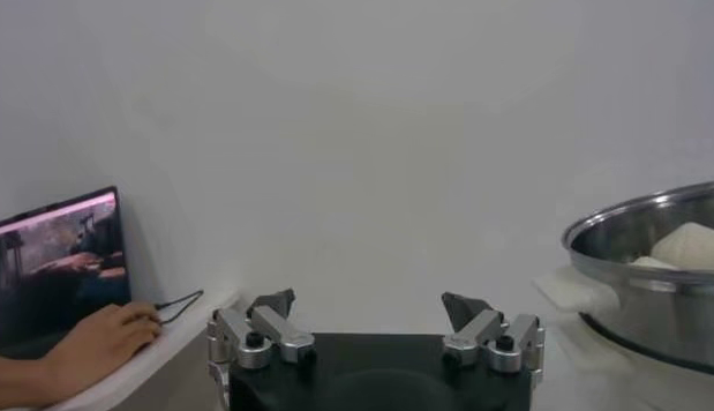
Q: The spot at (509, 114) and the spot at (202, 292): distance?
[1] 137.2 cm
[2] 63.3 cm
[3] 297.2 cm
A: 2
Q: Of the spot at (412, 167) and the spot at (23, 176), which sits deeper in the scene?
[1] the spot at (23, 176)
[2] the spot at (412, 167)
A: 1
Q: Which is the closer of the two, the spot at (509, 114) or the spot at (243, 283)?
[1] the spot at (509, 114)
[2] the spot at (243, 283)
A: 1
